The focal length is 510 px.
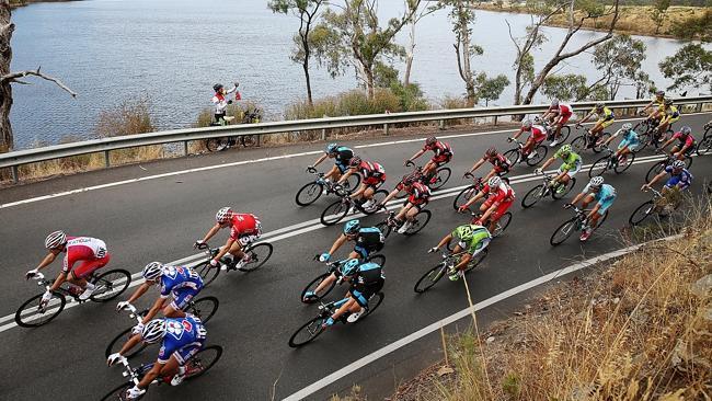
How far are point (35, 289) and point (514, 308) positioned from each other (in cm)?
790

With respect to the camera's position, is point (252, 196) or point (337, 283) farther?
point (252, 196)

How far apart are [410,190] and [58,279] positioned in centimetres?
646

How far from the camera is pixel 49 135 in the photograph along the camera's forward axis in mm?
32812

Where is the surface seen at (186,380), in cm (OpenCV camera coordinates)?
(-228, 243, 687)

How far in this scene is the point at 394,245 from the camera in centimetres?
1062

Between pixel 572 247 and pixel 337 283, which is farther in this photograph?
pixel 572 247

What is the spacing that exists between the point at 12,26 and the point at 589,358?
17130mm

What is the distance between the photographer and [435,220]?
462 inches

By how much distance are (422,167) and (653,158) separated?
882 cm

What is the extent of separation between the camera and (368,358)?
749 centimetres

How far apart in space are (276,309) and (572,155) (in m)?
8.32

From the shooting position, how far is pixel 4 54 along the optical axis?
48.5 ft

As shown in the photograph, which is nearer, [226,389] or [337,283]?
[226,389]

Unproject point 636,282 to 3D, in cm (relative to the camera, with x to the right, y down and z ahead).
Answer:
(406, 118, 737)

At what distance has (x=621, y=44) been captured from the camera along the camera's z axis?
44.8 m

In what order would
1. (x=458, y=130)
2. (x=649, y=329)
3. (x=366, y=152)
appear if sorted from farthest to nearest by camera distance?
(x=458, y=130)
(x=366, y=152)
(x=649, y=329)

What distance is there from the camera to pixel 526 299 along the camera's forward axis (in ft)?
30.0

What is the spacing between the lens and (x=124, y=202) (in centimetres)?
1117

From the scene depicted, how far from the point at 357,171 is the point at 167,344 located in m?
6.14

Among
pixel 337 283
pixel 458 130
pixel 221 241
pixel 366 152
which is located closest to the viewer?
pixel 337 283

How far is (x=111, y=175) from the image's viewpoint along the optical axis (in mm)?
12523

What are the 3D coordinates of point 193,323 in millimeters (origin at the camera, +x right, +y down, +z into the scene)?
(-2076, 1573, 6512)
